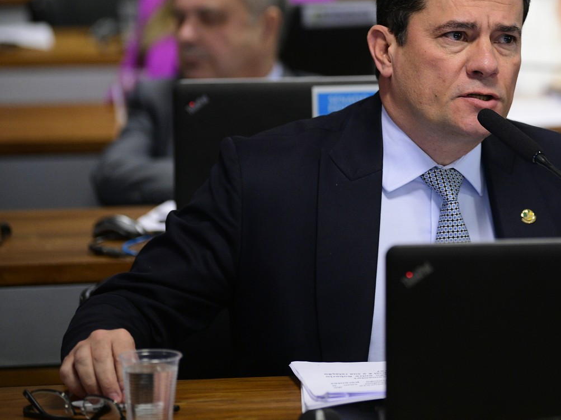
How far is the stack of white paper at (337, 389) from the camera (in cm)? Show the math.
Edge pixels: (289, 365), (385, 365)
True size ~ 11.2 cm
Size in pixels = 385 - 289 = 96 px
Focal length ~ 4550 px
Depth = focal length * true size / size in pixels = 4550 * 11.2 / 96 = 530.8 cm
